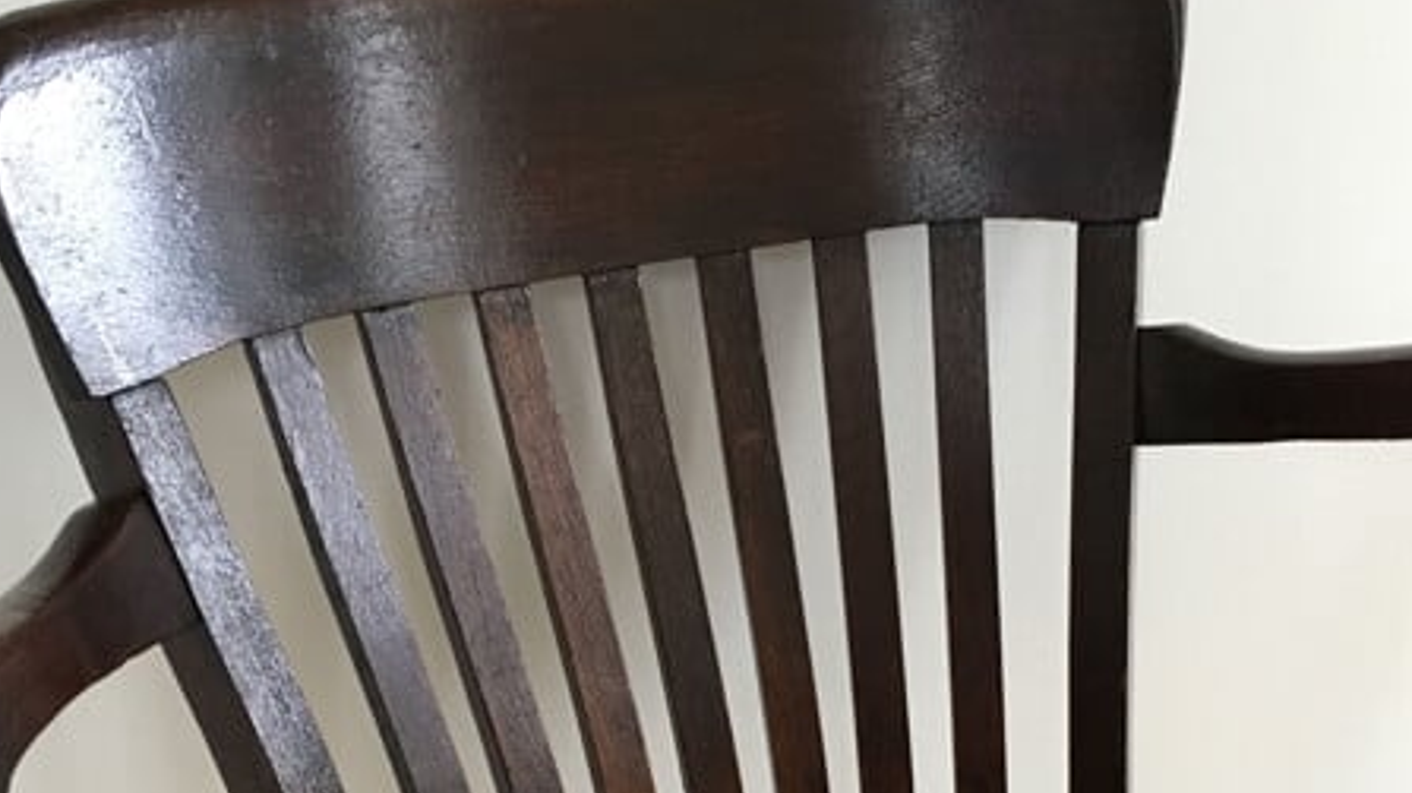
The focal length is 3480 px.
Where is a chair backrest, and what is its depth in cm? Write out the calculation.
Location: (589, 191)
Opposite edges: (172, 532), (1167, 124)
Apparent size = √((1167 - 172)² + (532 - 124)²) = 1075 px
True size ≈ 40.8 cm
Distance = focal length × true size / apparent size = 3480 × 40.8 / 1075 = 132.1 cm
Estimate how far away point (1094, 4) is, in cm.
133.8
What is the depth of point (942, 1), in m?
1.33
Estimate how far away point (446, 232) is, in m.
1.30
